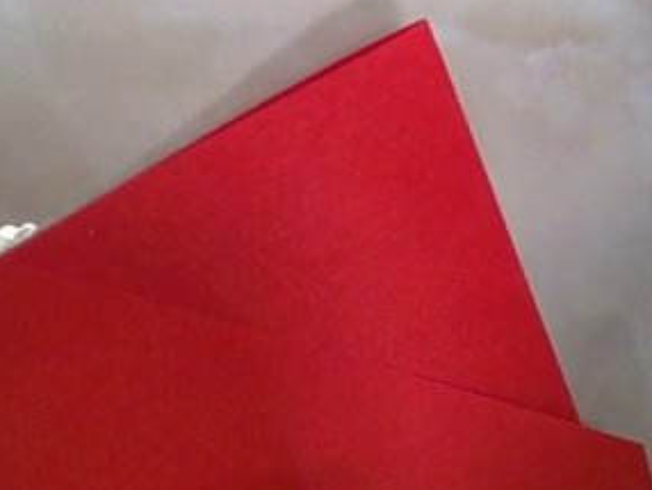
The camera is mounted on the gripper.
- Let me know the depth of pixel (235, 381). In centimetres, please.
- Roughly 8.6 cm.
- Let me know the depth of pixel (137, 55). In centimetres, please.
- Roughly 8.1 cm.
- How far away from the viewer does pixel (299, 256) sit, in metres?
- Roughly 0.091 m.
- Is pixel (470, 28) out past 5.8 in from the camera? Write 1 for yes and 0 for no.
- 0
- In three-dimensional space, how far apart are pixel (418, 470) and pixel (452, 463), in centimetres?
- Roughly 0.5 cm.
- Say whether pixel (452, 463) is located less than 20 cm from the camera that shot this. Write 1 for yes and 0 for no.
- 1
